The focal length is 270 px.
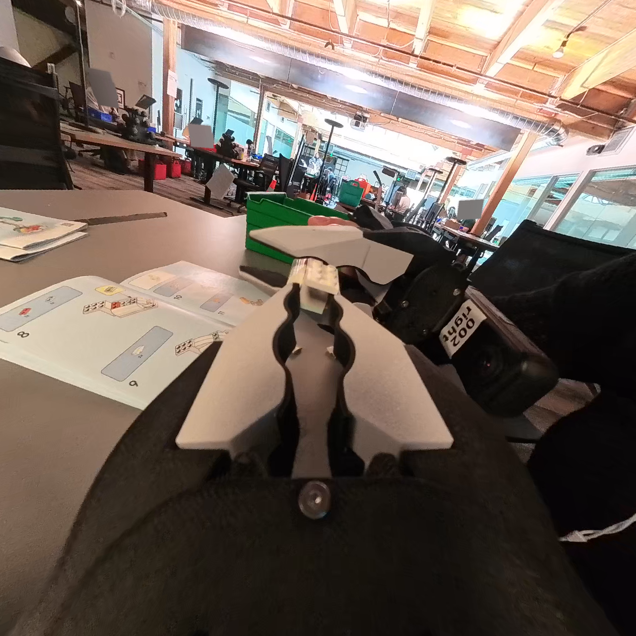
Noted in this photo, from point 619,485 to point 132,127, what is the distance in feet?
12.57

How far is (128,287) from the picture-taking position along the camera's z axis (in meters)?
0.28

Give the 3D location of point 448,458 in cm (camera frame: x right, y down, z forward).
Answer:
(3.0, 3.2, 6.1)

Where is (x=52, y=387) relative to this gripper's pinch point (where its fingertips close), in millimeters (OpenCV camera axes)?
(-176, 61, 25)

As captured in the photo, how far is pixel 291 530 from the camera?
0.05 m

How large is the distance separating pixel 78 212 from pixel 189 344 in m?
0.42

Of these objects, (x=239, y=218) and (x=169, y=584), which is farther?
(x=239, y=218)

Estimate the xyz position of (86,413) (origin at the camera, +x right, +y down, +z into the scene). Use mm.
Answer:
(-146, 60, 168)

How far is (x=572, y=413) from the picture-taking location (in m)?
0.29

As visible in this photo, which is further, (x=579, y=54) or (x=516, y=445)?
(x=579, y=54)

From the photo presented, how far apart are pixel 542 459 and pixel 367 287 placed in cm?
25.7

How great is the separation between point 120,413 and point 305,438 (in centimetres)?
12.5

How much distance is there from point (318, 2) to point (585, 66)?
421.6cm

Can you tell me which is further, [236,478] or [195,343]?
[195,343]

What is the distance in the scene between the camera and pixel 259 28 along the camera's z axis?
465.8 centimetres

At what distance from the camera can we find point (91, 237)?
38.2 centimetres

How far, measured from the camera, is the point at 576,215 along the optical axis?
495.0 cm

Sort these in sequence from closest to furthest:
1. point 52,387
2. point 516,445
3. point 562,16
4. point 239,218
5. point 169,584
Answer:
point 169,584, point 52,387, point 516,445, point 239,218, point 562,16

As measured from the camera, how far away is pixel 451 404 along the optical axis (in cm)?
7.4

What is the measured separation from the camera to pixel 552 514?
22.9 cm

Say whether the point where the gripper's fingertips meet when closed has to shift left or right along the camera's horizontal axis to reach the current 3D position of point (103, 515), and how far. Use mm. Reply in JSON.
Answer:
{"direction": "left", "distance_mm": 41}

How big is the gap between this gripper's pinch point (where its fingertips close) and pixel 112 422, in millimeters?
154

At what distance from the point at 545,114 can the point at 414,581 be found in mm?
6900

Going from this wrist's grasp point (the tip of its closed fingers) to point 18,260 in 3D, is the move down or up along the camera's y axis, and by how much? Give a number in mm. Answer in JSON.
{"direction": "up", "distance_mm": 46}

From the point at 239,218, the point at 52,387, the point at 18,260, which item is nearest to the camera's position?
the point at 52,387

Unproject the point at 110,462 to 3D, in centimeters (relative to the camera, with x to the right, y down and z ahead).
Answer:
(-4.7, 3.3, 6.0)

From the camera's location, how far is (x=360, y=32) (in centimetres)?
470.4
